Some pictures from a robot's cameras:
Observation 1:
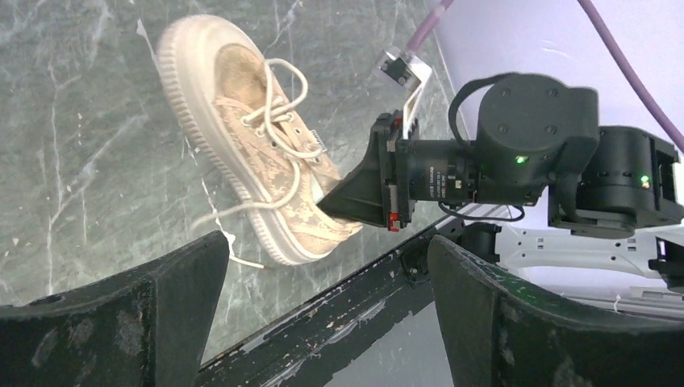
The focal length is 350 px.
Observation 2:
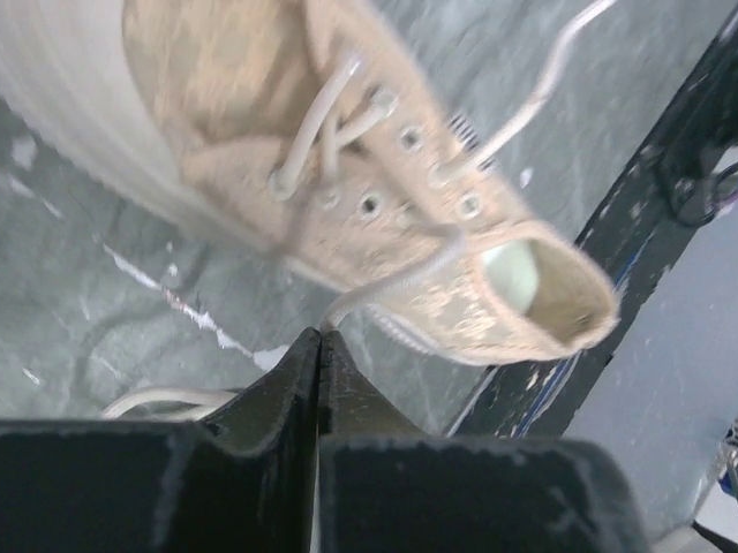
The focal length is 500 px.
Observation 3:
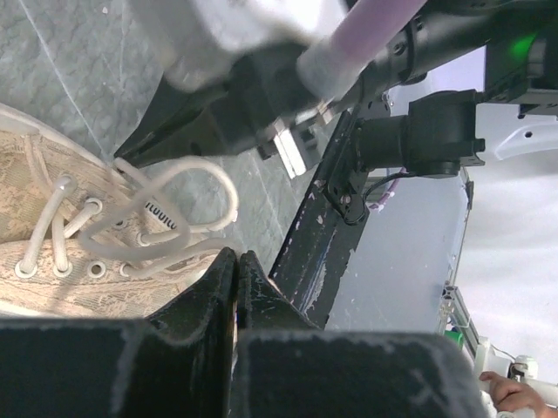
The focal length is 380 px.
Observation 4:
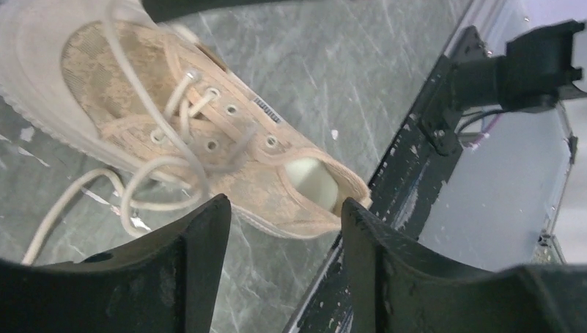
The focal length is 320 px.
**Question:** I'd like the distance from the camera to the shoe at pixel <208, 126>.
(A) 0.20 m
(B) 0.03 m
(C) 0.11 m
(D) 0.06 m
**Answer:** A

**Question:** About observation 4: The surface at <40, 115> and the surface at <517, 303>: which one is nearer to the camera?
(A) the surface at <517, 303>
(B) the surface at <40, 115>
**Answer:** A

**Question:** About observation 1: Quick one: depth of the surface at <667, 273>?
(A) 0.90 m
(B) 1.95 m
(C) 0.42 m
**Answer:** C

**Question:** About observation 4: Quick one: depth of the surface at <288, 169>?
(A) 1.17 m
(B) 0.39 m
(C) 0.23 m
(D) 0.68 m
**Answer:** C

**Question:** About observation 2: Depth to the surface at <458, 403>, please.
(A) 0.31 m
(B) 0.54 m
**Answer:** A

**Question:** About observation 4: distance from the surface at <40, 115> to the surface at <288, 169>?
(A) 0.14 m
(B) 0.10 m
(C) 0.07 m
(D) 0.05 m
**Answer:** A

